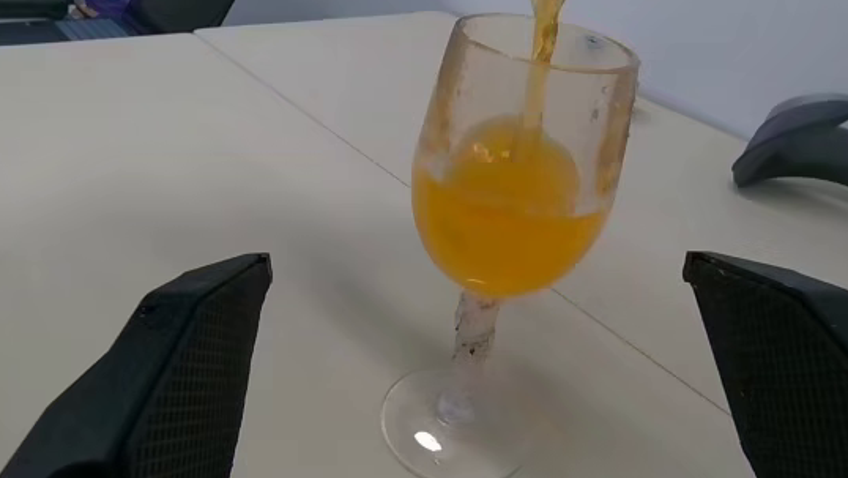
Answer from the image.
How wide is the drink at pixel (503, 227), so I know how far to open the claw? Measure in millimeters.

57

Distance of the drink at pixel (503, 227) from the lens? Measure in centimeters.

19.3

